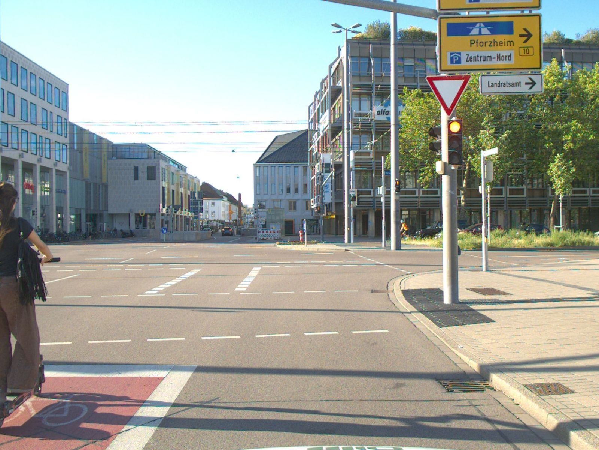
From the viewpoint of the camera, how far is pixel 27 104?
7418 cm

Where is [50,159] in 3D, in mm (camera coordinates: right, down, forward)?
(-32732, -8170, 80909)

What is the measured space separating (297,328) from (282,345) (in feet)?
4.45

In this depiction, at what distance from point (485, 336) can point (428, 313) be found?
7.05ft

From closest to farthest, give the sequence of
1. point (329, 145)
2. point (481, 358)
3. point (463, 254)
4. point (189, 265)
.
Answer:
point (481, 358) < point (189, 265) < point (463, 254) < point (329, 145)

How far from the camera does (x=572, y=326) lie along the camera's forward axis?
27.0 feet

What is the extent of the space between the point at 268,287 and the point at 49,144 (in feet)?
246

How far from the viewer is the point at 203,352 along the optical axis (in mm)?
7170

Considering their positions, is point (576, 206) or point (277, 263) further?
point (576, 206)

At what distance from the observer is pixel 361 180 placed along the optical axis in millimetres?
66684

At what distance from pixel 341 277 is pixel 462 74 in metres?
6.86

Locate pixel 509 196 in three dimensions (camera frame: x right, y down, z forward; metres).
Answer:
(23.92, -3.11, 67.98)

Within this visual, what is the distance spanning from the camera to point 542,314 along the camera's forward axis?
9.23m

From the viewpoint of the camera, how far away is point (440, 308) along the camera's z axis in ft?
35.0

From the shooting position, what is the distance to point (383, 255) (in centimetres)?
2539

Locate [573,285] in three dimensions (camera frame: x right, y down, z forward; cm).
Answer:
(617, 130, 1341)

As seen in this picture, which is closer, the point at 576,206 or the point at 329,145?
the point at 329,145

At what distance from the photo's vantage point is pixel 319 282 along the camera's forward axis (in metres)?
15.0

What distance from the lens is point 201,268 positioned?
19.8 metres

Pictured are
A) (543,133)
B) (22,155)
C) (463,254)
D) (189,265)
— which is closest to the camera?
(189,265)

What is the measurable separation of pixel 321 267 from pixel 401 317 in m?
10.1

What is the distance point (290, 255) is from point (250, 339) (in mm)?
17758

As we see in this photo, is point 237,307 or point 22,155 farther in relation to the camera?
point 22,155
